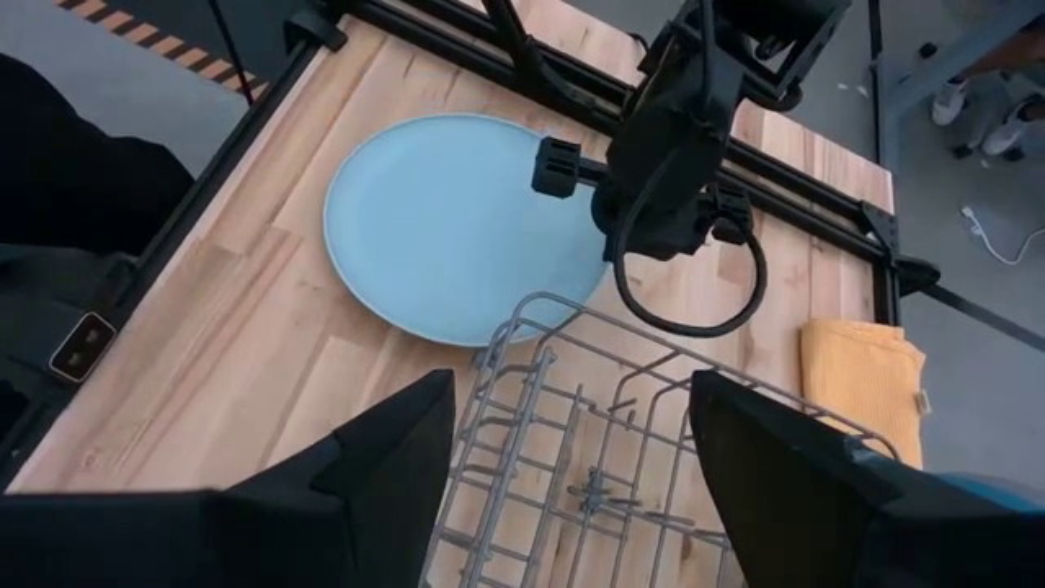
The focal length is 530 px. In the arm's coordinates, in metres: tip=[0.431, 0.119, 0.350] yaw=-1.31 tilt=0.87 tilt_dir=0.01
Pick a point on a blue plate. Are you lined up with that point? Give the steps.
Blue plate: pixel (451, 242)
Where the gripper would land if lowered vertically: (414, 518)
Error right in the image ≈ 0.010 m
Error up in the image ≈ 0.243 m
Image right, in the arm's axes = (cos(yaw), sin(yaw)) = (cos(-1.31), sin(-1.31)) = (0.258, -0.966)
Image up, in the arm's axes = (-sin(yaw), cos(yaw)) = (0.966, 0.258)
Move = error right * image right + error up * image up = 0.010 * (0.258, -0.966) + 0.243 * (0.966, 0.258) = (0.237, 0.053) m
Goal = tip + move = (0.431, 0.119) + (0.237, 0.053) = (0.668, 0.172) m
Length of the move = sqrt(0.237^2 + 0.053^2) = 0.243 m
Lined up (within 0.02 m)? 0.243 >= 0.02, so no
